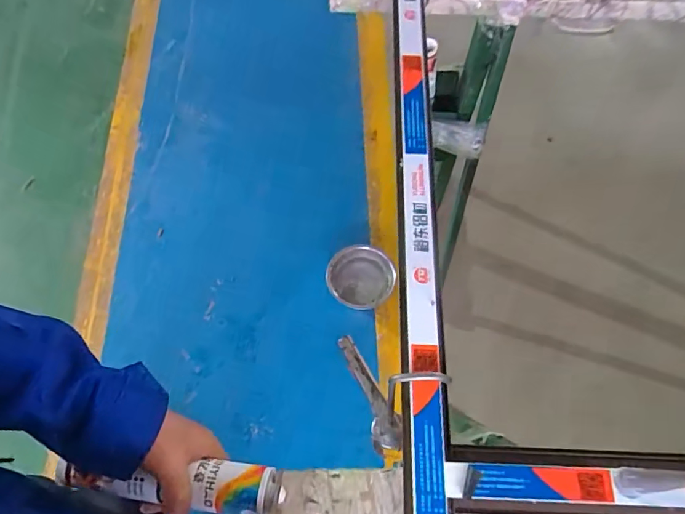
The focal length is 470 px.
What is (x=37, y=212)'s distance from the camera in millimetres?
1600

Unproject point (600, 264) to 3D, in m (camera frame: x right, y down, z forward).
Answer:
(0.839, 0.030, 1.565)

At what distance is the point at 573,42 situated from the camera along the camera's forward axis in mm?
1480

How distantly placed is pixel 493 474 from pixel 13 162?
1.89 m

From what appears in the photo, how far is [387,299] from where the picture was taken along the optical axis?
1327 millimetres

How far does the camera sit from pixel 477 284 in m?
1.51

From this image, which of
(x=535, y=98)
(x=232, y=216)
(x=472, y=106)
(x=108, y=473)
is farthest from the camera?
(x=232, y=216)

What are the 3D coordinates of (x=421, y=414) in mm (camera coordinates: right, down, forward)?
(71, 143, 415)

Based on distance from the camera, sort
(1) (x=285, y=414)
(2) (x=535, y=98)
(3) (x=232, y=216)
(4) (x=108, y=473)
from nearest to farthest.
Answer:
(4) (x=108, y=473)
(1) (x=285, y=414)
(2) (x=535, y=98)
(3) (x=232, y=216)

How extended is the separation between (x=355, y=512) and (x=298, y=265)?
146.7cm

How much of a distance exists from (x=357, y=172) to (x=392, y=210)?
0.699 feet

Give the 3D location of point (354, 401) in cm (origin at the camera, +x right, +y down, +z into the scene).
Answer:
(3.3, 40.6, 128.6)

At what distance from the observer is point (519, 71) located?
153.1cm

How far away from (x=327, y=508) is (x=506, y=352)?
103.1 centimetres

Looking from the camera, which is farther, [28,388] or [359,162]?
[359,162]

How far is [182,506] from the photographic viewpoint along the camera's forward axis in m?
0.41

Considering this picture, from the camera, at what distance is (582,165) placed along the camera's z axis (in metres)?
1.80

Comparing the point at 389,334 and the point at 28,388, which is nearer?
the point at 28,388

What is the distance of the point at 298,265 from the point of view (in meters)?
1.88

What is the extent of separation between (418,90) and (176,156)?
4.399 ft

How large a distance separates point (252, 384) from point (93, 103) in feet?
4.31

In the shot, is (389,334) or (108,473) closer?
(108,473)

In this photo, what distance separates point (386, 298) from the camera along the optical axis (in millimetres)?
1322
